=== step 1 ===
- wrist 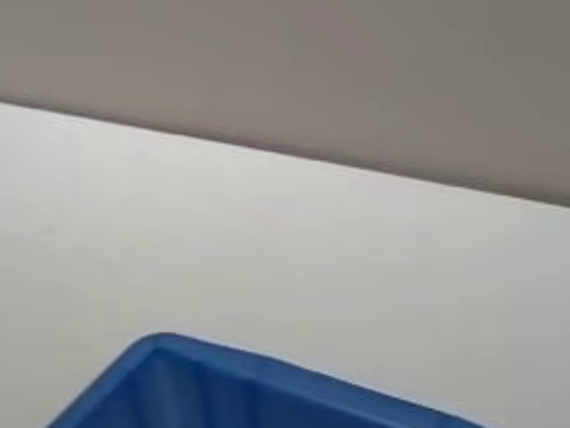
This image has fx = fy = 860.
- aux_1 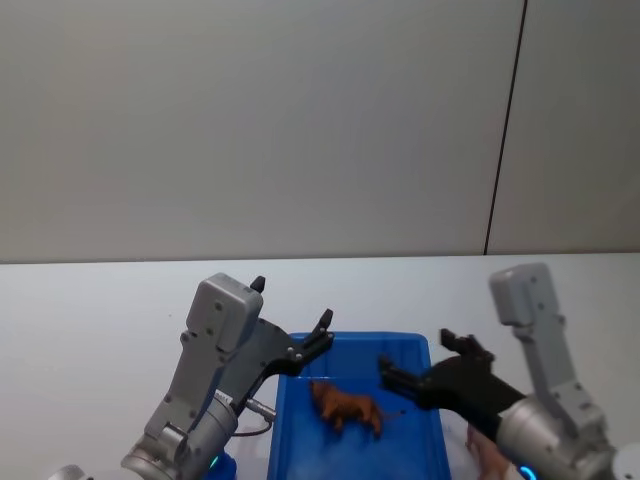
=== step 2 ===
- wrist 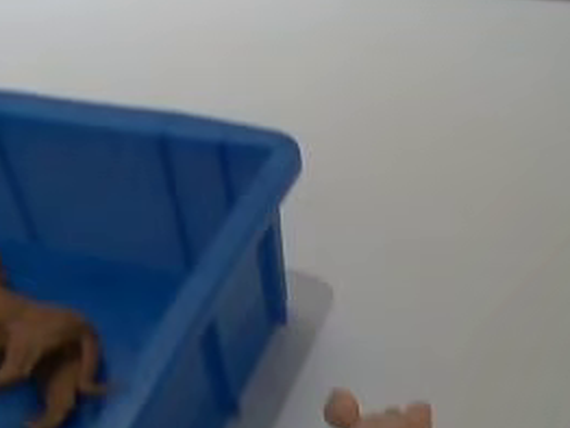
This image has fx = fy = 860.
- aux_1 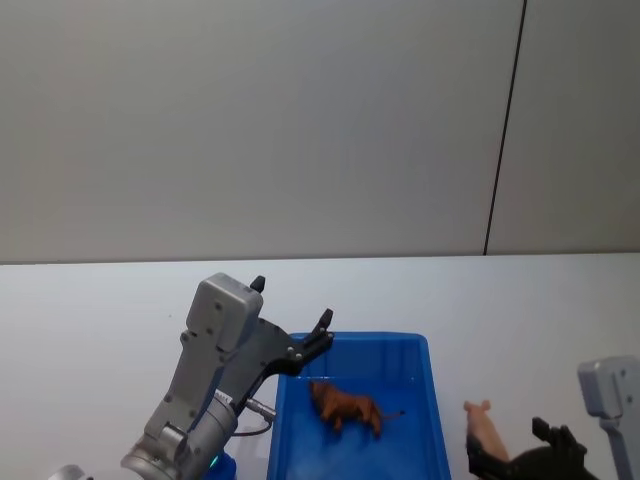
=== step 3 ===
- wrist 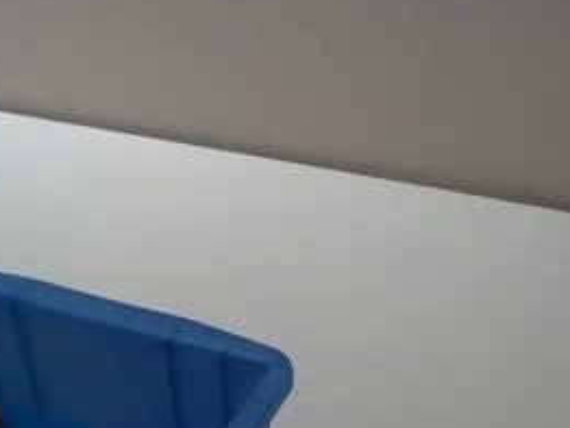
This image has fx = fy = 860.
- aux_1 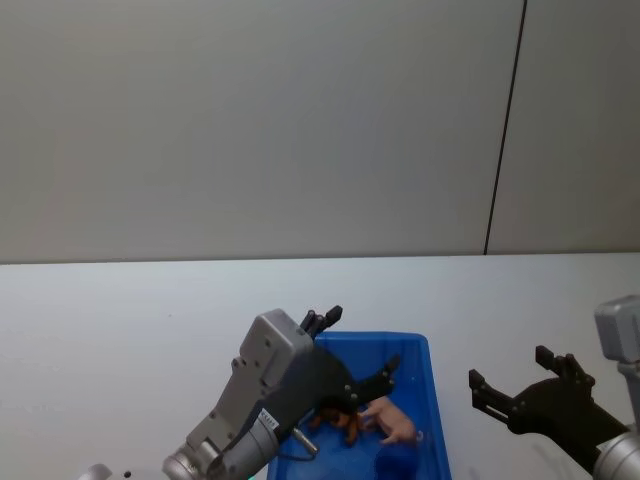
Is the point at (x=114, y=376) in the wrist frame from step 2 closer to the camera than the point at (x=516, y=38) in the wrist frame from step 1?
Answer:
Yes
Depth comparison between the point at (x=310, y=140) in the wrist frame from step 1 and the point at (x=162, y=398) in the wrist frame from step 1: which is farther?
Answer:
The point at (x=310, y=140) in the wrist frame from step 1
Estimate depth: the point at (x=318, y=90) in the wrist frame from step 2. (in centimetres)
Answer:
46.1 cm
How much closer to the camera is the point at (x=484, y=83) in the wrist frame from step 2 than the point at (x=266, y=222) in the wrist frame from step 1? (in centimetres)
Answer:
9.0 cm
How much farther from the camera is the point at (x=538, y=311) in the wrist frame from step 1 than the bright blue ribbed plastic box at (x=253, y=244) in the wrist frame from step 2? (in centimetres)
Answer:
18.3 cm
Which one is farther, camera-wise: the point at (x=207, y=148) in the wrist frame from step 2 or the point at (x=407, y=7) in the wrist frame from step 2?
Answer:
The point at (x=407, y=7) in the wrist frame from step 2
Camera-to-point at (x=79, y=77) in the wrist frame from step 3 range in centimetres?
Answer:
64.7 cm
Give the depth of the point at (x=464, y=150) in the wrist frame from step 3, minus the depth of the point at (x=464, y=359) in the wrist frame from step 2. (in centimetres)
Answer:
26.0 cm
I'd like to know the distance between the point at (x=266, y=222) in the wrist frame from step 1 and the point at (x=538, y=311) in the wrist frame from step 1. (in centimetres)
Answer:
18.0 cm
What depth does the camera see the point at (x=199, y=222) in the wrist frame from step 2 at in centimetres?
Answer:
33.0 cm
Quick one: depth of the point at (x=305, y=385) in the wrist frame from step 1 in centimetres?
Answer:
31.5 cm
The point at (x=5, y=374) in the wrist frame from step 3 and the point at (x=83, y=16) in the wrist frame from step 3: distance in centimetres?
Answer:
31.4 cm
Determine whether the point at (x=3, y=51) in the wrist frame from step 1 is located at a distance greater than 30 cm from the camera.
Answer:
Yes
